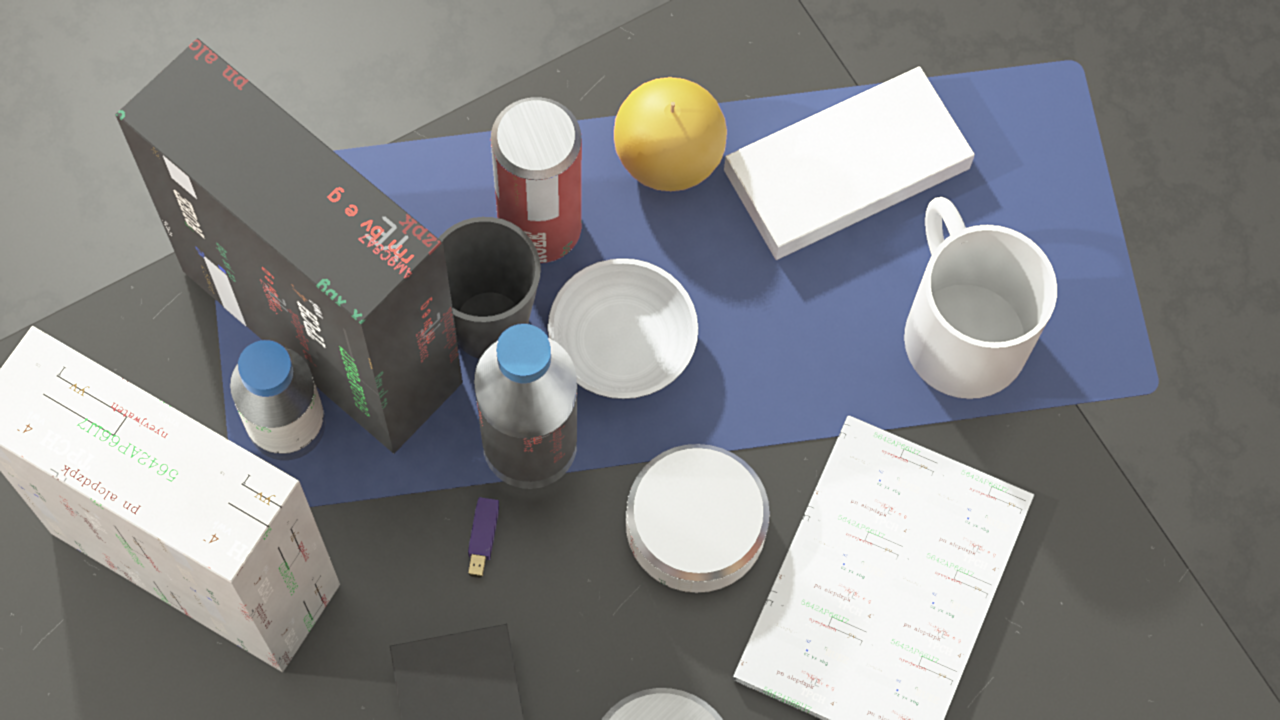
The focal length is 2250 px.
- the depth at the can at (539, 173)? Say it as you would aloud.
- four feet
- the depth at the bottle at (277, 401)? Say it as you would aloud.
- four feet
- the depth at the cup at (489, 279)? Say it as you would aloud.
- five feet
